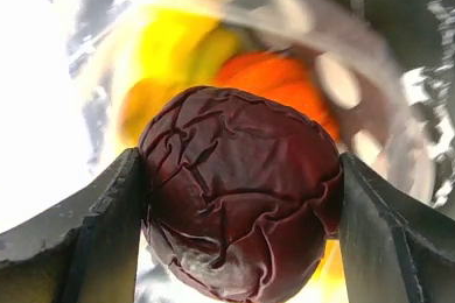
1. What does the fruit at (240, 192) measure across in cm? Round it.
6 centimetres
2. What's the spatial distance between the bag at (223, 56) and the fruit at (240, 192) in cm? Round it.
13 centimetres
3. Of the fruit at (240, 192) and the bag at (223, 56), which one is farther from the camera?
the bag
